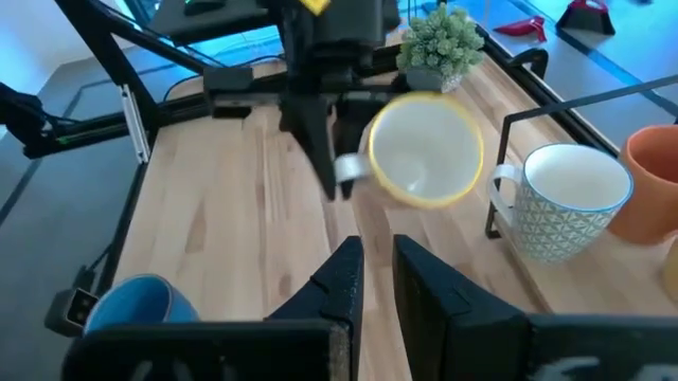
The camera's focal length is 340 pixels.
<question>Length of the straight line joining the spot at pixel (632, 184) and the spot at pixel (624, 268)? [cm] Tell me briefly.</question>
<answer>Roughly 11.2 centimetres.</answer>
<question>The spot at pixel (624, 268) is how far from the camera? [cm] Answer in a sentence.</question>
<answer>It's roughly 34.6 centimetres from the lens.</answer>
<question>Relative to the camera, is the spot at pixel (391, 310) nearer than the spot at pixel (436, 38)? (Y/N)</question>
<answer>Y</answer>
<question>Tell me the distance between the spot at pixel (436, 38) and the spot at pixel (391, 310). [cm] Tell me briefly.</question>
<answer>Looks like 43.7 centimetres.</answer>
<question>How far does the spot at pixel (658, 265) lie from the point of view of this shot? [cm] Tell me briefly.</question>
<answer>Depth: 34.3 centimetres.</answer>
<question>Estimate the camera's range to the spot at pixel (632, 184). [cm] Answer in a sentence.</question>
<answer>I'd estimate 28.5 centimetres.</answer>
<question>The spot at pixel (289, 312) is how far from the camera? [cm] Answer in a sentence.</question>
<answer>I'd estimate 6.1 centimetres.</answer>
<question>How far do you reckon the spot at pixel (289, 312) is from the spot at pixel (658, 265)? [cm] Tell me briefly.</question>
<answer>Straight line: 43.3 centimetres.</answer>
